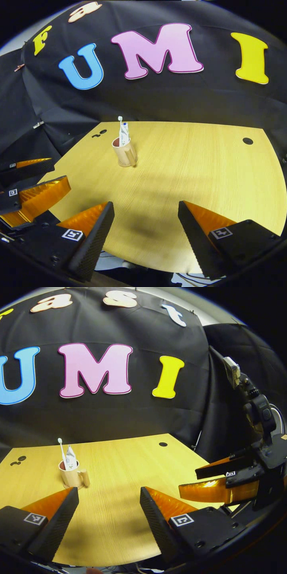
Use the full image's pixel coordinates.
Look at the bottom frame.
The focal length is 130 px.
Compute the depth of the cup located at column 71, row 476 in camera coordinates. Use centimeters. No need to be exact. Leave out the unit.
36
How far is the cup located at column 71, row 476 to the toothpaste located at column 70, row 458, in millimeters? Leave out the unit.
78
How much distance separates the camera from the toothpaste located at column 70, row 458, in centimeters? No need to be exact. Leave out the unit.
39
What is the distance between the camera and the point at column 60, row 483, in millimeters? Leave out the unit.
385
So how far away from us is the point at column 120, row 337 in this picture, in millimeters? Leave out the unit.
479
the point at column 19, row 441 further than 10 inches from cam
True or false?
true
